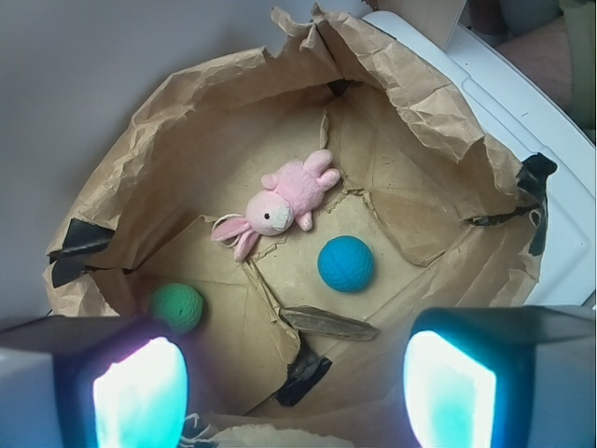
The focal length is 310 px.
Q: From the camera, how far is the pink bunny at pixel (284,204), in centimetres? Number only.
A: 22.5
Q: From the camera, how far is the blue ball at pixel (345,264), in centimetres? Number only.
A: 20.8
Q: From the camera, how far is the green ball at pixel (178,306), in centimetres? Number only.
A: 23.3
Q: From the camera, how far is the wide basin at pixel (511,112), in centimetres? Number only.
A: 23.5
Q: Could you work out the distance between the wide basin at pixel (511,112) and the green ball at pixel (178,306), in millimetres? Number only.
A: 307
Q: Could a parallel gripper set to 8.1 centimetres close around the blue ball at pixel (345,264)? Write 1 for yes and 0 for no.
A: 1
